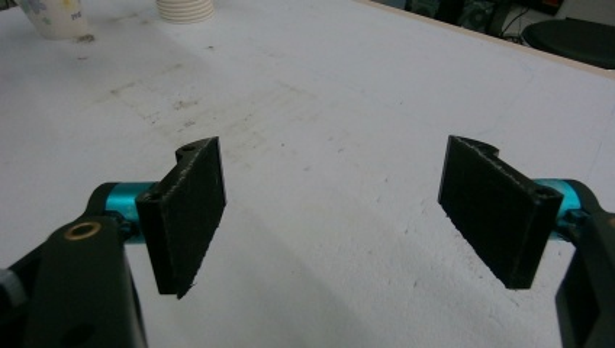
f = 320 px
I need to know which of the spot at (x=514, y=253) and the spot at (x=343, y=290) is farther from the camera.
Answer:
Farther: the spot at (x=343, y=290)
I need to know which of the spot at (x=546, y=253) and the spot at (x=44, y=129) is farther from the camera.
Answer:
Farther: the spot at (x=44, y=129)
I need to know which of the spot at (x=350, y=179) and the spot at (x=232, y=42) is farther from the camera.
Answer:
Farther: the spot at (x=232, y=42)
